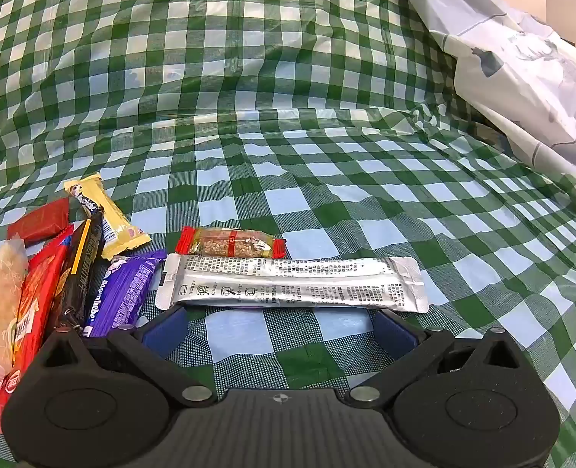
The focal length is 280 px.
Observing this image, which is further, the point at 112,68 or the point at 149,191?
the point at 112,68

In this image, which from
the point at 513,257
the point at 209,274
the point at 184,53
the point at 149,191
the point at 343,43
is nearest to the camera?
the point at 209,274

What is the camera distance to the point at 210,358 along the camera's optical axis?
0.409 ft

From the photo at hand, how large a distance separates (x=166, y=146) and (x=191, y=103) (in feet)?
0.284

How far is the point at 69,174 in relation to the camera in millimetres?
286

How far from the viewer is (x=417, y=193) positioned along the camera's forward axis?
268 mm

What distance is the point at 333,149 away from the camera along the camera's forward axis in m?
0.346

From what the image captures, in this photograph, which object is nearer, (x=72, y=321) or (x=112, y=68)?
(x=72, y=321)

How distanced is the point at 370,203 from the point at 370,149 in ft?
0.459

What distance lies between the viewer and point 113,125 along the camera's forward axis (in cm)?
33.7

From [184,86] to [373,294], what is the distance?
38.2 centimetres

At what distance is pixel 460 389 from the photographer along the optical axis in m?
0.050

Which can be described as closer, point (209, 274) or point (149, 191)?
point (209, 274)

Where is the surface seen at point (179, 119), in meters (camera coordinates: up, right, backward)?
(0.167, -0.155, -0.367)

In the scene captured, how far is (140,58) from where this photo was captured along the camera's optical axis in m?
0.326

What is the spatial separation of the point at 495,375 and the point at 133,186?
0.984 ft

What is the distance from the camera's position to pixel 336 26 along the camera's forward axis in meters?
0.403

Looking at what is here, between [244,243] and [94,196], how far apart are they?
5.37 inches

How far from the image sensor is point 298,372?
0.394ft

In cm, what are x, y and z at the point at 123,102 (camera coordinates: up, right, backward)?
(19.7, -24.1, -33.8)

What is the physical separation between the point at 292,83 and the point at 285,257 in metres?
0.349

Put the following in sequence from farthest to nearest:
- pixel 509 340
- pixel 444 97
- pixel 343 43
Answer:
1. pixel 444 97
2. pixel 343 43
3. pixel 509 340

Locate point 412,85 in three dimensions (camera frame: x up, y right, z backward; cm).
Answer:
(30.5, 25.6, -48.9)
